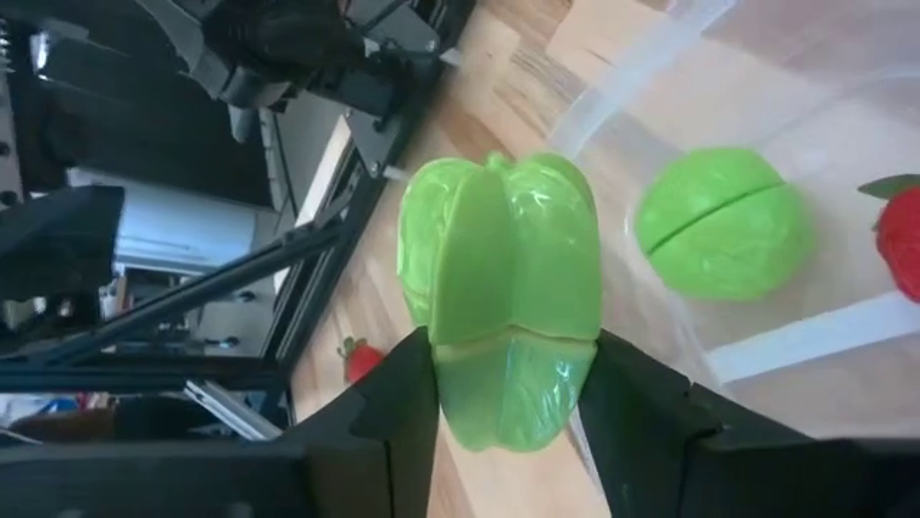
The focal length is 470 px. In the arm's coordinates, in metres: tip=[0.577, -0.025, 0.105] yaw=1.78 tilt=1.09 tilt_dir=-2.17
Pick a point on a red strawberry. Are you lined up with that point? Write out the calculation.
Red strawberry: pixel (362, 357)
Going straight down, the gripper lands at: (722, 370)
Error right in the image ≈ -0.262 m
Error up in the image ≈ 0.032 m
Image right, in the arm's axes = (cos(yaw), sin(yaw)) = (cos(1.78), sin(1.78)) = (-0.208, 0.978)
Image up, in the arm's axes = (-sin(yaw), cos(yaw)) = (-0.978, -0.208)
Move = error right × image right + error up × image up = -0.262 × (-0.208, 0.978) + 0.032 × (-0.978, -0.208) = (0.023, -0.263) m
Goal = tip + move = (0.577, -0.025) + (0.023, -0.263) = (0.600, -0.288) m
Length of the move = √(0.023² + (-0.263)²) = 0.264 m
Lined up (within 0.02 m)? 0.264 ≥ 0.02, so no
